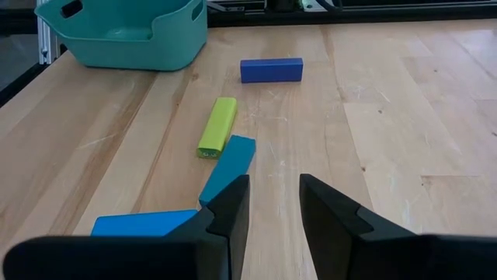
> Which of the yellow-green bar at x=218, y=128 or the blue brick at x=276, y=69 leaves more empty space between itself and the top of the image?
the yellow-green bar
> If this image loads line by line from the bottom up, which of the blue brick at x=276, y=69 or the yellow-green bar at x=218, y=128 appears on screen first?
the yellow-green bar
